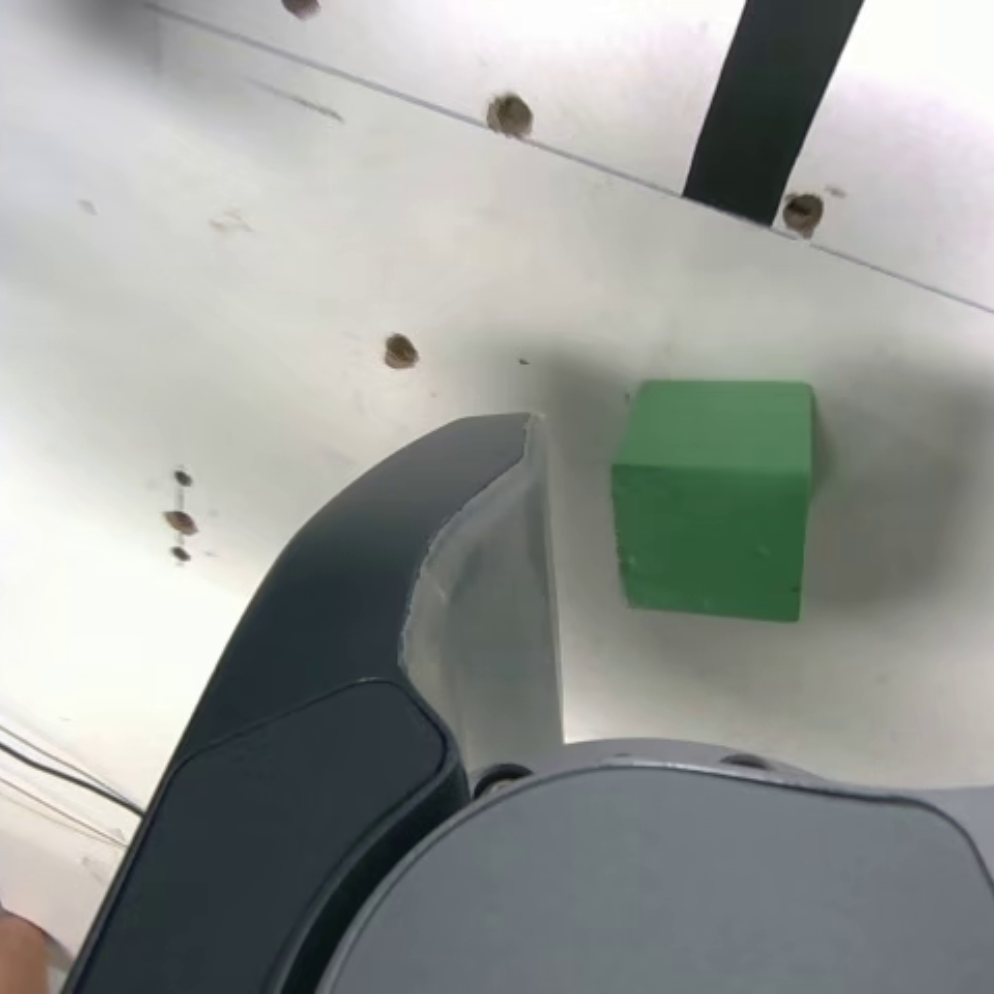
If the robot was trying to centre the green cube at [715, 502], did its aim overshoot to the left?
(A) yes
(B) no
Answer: (A)
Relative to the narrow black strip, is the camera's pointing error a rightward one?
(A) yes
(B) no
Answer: (B)
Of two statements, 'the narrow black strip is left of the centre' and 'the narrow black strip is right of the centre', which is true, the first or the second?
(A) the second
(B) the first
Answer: (A)
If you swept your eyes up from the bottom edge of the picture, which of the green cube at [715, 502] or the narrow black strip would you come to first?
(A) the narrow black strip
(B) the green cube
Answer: (B)
